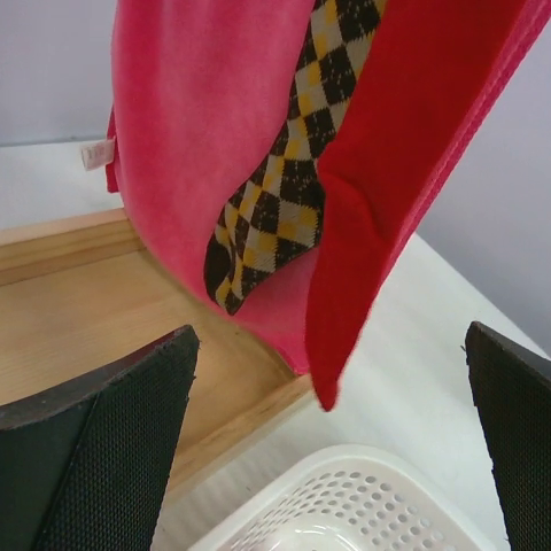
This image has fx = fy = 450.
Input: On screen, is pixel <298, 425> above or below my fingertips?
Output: Below
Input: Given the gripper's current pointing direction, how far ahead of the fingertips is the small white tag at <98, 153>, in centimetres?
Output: About 23.0 centimetres
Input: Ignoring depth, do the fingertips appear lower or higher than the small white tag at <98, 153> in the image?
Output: Lower
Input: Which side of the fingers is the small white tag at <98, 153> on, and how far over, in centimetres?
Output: 18.9 centimetres left
